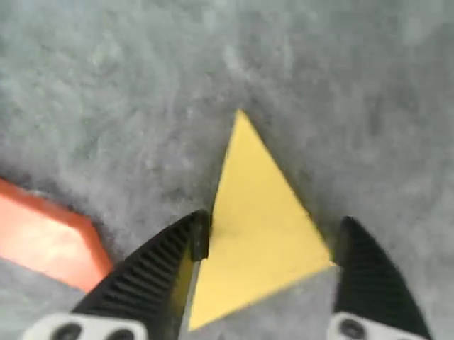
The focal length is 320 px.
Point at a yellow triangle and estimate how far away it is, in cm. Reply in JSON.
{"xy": [267, 244], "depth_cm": 11.9}
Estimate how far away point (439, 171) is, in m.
0.115
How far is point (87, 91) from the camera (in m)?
0.105
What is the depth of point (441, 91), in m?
0.103
